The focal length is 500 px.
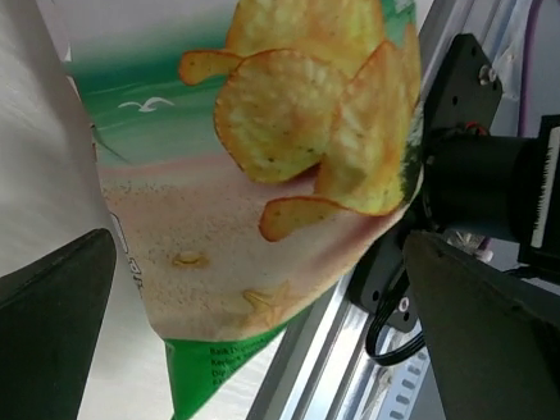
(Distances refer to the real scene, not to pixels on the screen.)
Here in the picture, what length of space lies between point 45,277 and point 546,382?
9.3 cm

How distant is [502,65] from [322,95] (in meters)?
0.297

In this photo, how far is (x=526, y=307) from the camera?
8.9 centimetres

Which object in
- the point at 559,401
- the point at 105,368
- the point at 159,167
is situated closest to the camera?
the point at 559,401

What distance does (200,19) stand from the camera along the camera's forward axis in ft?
0.433

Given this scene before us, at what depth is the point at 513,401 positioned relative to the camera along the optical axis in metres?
0.090

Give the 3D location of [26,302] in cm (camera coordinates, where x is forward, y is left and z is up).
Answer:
(9.3, 4.7, -1.7)

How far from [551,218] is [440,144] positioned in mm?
86

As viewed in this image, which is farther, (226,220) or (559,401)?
(226,220)

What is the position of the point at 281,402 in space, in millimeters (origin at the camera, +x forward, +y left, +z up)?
(277, -1, -104)

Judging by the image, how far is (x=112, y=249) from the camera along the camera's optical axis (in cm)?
14.6

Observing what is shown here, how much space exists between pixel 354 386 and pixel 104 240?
0.226 m

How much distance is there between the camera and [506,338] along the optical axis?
0.300 ft

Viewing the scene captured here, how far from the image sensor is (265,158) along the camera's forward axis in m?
0.155

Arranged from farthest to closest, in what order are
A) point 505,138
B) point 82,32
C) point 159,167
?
point 505,138, point 159,167, point 82,32

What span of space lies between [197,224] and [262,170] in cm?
2.8

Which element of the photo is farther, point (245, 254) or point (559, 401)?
point (245, 254)

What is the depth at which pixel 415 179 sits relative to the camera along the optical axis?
8.43 inches

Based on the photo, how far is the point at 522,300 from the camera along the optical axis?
0.093m

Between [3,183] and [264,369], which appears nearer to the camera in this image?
[3,183]

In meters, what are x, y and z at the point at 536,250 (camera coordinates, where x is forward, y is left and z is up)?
(0.253, -0.128, -0.020)

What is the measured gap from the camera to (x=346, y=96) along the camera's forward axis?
0.153 meters

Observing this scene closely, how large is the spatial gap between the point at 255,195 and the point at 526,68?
34.7 cm
